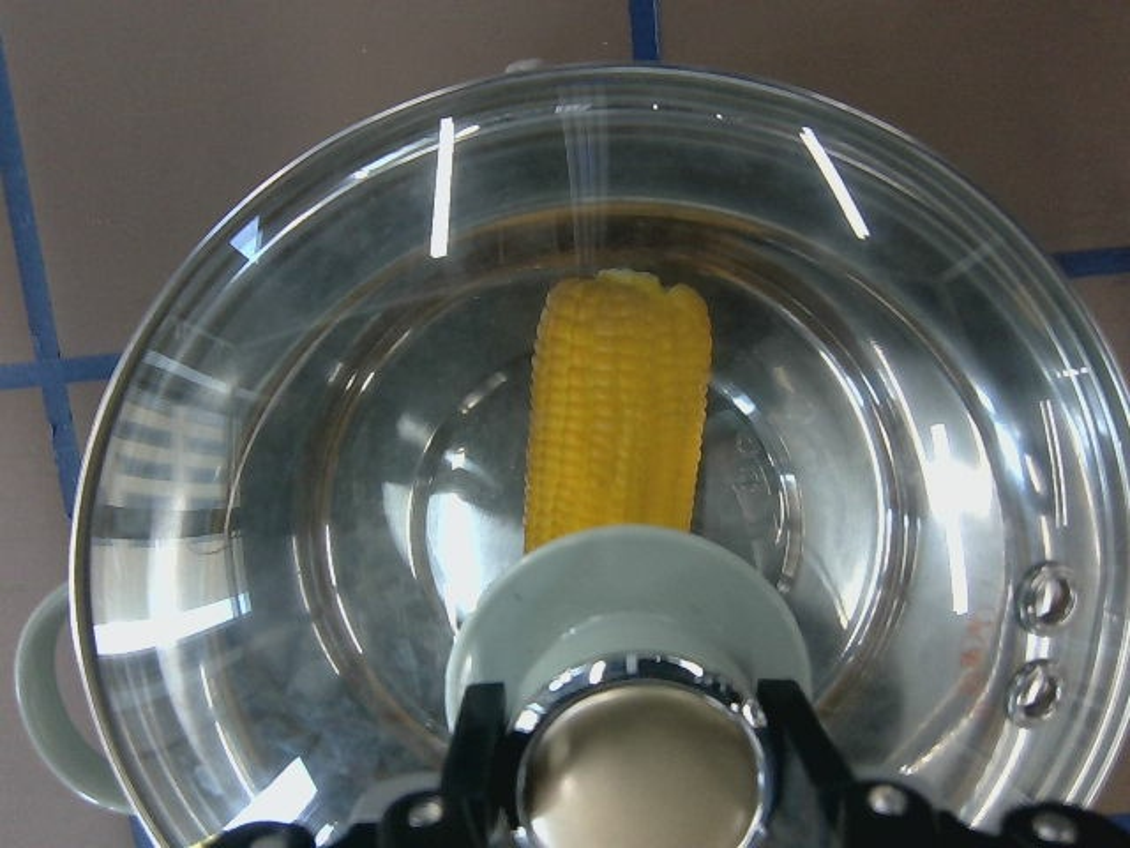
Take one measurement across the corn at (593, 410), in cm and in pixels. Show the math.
True span ≈ 5.0 cm
Opposite edges: (531, 407), (705, 418)
Span in pixels = √((705 − 531)² + (418 − 407)²) = 174 px
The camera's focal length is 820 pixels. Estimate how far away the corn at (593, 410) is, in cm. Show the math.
Depth = focal length × true span / span in pixels = 820 × 5.0 / 174 = 23.6 cm
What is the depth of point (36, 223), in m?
0.307
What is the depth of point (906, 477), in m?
0.248
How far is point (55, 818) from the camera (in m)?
0.351
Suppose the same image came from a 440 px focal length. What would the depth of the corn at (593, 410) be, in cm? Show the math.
Depth = focal length × true span / span in pixels = 440 × 5.0 / 174 = 12.6 cm
